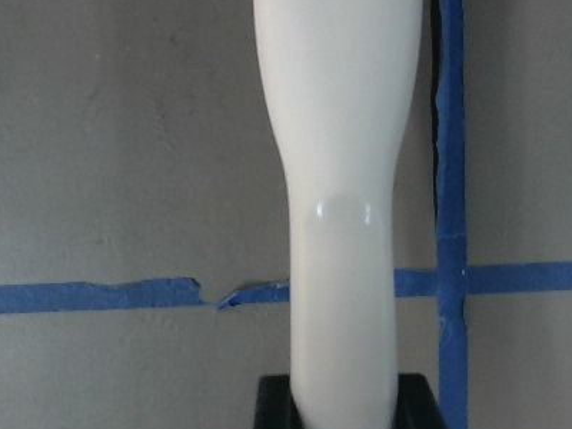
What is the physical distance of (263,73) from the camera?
0.17 meters

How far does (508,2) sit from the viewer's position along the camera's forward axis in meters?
0.20

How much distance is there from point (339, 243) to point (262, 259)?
69 millimetres

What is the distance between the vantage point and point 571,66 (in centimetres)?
20.5

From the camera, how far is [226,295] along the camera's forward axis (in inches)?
8.79

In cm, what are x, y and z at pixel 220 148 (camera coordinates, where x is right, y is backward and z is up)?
(-2.1, -21.3, 2.1)

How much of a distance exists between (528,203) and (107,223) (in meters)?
0.14

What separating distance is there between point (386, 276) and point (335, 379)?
1.05 inches

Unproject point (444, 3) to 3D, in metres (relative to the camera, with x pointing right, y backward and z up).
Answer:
(0.049, -0.202, 0.065)

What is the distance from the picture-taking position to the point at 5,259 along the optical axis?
8.75 inches

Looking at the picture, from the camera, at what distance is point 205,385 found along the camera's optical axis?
230 millimetres

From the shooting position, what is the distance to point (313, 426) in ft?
0.50

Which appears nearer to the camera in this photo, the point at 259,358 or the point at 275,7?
the point at 275,7

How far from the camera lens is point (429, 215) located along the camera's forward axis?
0.22 meters

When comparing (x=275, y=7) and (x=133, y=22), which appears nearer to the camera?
(x=275, y=7)

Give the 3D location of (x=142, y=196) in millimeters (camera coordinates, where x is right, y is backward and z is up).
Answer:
(-47, -217, 6)

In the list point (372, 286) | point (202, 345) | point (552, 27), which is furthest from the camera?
point (202, 345)

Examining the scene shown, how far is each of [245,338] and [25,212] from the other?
0.08 metres

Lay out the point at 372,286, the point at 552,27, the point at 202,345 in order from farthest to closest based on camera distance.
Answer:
the point at 202,345 > the point at 552,27 > the point at 372,286

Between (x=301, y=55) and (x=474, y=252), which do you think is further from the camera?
(x=474, y=252)

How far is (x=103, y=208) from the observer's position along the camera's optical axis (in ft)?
0.71

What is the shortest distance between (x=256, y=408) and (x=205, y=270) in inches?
3.30

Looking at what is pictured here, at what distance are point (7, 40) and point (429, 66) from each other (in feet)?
0.44
